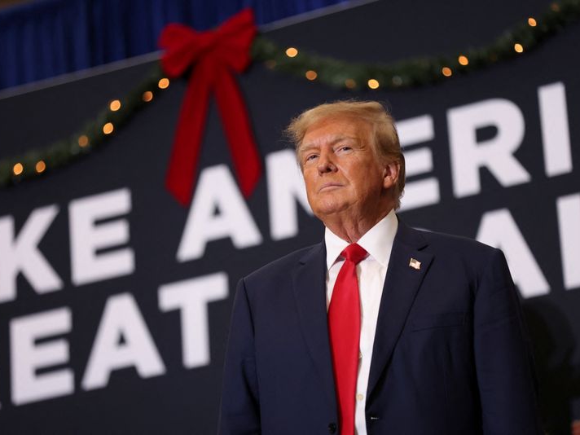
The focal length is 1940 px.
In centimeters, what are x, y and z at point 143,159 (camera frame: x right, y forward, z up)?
(-59, 788, 24)

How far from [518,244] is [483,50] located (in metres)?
0.74

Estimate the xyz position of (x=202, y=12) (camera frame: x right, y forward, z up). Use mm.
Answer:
(-380, 8407, 888)

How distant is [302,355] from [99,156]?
3.82 m

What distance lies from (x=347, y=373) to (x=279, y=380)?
0.71ft

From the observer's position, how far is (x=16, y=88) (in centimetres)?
887

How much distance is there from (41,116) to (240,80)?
108 cm

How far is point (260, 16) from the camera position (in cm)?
815

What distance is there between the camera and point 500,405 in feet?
13.5

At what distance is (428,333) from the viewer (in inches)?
166

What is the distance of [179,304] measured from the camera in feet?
24.6

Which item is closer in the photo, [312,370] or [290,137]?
[312,370]

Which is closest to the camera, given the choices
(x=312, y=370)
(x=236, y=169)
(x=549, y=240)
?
(x=312, y=370)

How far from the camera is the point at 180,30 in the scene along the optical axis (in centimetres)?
790

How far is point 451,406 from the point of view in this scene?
415 cm

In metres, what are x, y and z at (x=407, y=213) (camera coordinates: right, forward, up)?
(0.41, 6.83, 0.01)

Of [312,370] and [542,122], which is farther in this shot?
[542,122]

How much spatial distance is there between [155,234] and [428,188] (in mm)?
1374

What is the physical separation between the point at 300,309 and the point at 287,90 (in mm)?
3106

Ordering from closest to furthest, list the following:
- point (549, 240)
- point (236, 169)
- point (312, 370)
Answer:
point (312, 370)
point (549, 240)
point (236, 169)

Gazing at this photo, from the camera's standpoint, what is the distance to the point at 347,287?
445 cm

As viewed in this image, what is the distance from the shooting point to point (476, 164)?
669 cm
